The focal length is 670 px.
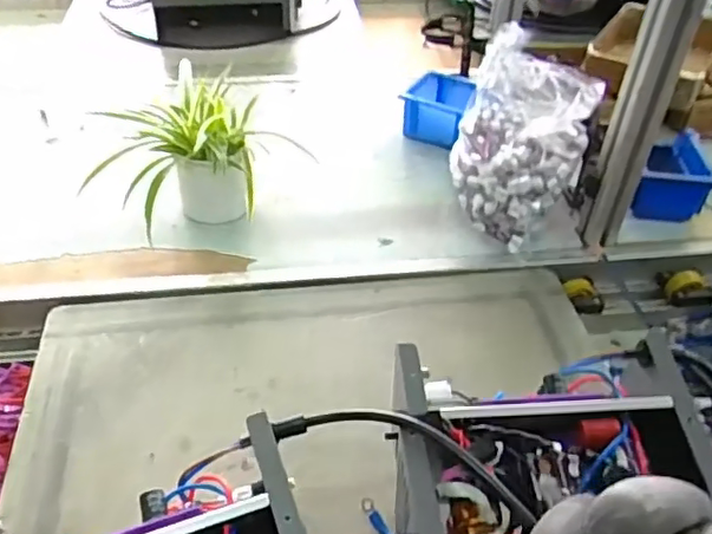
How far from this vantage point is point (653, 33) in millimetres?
676

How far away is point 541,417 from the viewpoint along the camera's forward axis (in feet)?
1.57

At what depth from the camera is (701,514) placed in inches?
8.01

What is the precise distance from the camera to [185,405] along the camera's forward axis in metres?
0.66

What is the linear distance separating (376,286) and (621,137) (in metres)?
0.32

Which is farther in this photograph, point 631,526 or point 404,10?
point 404,10

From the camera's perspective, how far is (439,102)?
99.4 cm

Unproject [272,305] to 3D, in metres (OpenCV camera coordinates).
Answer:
(-0.096, 0.044, 0.765)

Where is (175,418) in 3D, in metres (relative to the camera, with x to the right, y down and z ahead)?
(-0.174, 0.146, 0.646)

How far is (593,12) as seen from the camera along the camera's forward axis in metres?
1.23

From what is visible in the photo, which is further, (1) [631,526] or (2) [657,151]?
(2) [657,151]

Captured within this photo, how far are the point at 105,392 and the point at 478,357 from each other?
0.39 metres

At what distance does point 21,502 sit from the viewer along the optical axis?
1.907 ft

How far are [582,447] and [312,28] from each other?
110.0cm

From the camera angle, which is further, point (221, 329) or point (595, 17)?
point (595, 17)

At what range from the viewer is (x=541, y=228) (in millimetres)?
857

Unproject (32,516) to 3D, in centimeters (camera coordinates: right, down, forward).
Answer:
(-27.5, 21.2, 57.0)

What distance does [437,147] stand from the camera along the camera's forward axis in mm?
1025

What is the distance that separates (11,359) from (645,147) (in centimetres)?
74.6

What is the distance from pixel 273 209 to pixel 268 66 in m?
0.49

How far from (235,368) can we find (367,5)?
1.27m

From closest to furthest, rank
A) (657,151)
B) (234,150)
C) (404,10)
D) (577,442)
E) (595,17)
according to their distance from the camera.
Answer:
(577,442)
(234,150)
(657,151)
(595,17)
(404,10)

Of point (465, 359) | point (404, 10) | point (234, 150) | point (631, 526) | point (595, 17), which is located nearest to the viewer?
point (631, 526)
